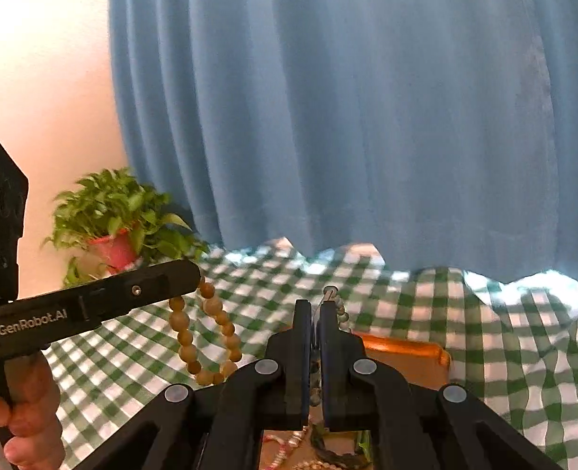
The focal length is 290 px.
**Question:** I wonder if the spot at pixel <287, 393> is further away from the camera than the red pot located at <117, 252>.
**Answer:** no

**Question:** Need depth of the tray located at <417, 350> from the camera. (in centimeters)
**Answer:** 35.1

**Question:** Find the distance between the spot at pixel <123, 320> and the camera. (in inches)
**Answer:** 21.4

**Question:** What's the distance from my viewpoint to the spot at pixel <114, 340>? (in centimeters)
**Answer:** 48.1

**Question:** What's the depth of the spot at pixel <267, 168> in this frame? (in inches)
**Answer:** 26.0

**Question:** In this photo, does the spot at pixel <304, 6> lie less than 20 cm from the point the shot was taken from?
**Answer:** no

